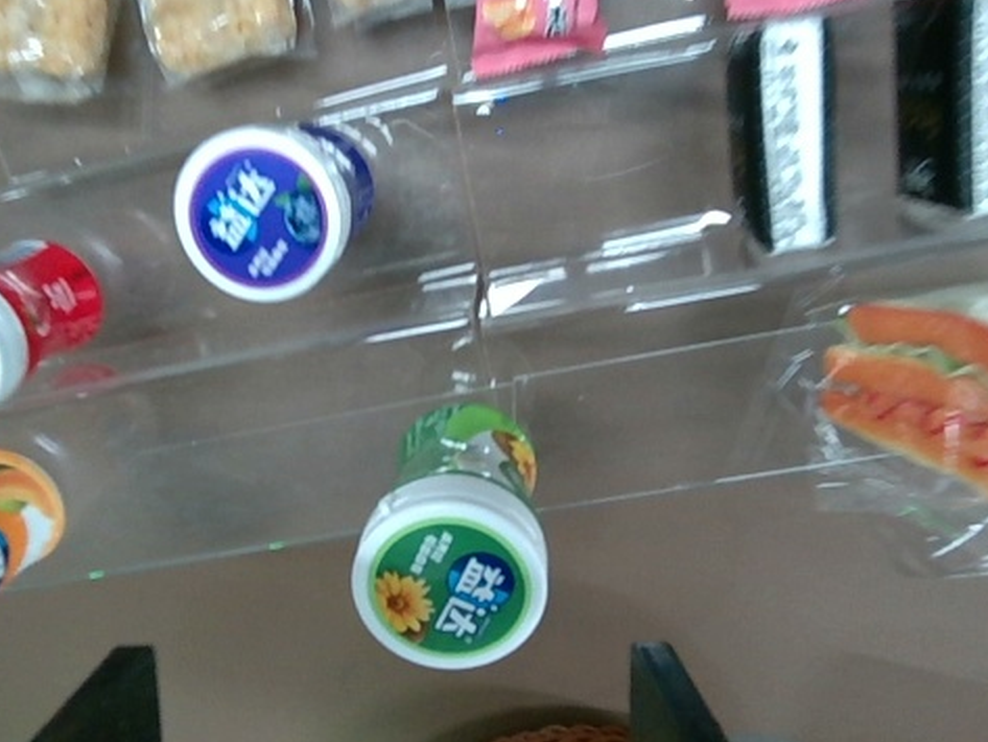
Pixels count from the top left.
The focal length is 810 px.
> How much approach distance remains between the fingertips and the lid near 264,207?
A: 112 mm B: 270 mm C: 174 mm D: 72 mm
A: 112 mm
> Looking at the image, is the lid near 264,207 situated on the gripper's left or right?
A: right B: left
B: left
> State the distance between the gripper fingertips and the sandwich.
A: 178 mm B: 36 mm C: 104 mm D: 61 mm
A: 178 mm
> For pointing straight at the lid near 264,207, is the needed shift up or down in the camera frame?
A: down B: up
B: up
